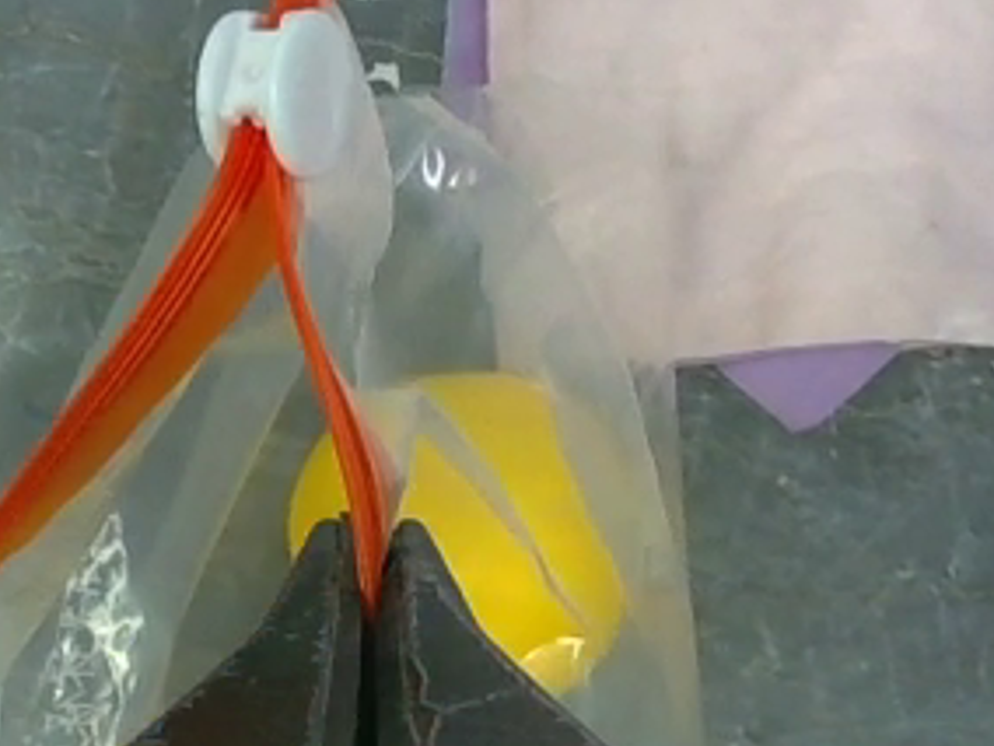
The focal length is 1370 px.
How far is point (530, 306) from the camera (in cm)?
36.6
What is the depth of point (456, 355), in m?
0.366
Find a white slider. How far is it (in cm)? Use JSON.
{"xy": [292, 78], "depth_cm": 12.5}
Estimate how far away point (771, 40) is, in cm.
35.9
